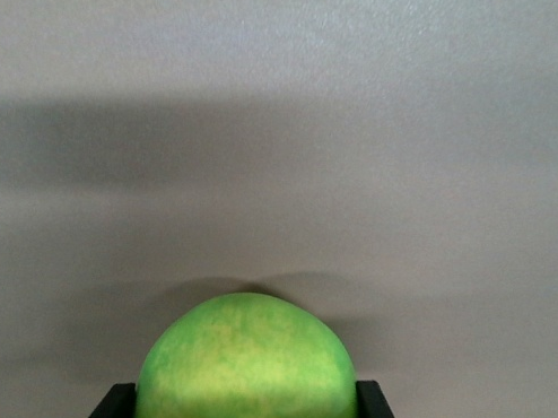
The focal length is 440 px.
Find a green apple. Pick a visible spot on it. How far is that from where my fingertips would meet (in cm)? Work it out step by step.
Where the fingertips would meet: pixel (245, 396), depth: about 16.4 cm
Green apple: pixel (245, 415), depth: about 12.2 cm
Ahead = object depth - fingertip depth = 12.2 - 16.4 = -4.2 cm
Right of the fingertips: about 0.3 cm
Down from the fingertips: about -1.0 cm
Total distance = sqrt(ahead^2 + right^2 + down^2) = sqrt((-4.2)^2 + 0.3^2 + (-1.0)^2) = 4.3 cm
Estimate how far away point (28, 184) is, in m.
0.157
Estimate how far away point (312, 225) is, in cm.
16.8
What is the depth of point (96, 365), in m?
0.186
